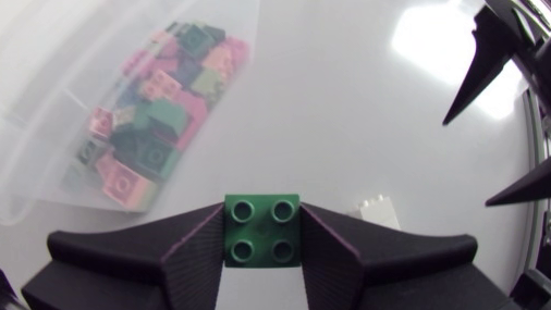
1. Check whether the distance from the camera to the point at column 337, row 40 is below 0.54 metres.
Yes
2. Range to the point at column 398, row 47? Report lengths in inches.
About 12.4 inches
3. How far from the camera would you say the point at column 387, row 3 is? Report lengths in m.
About 0.361 metres
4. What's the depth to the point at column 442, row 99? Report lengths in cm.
About 28.4 centimetres
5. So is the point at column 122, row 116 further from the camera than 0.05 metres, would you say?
Yes
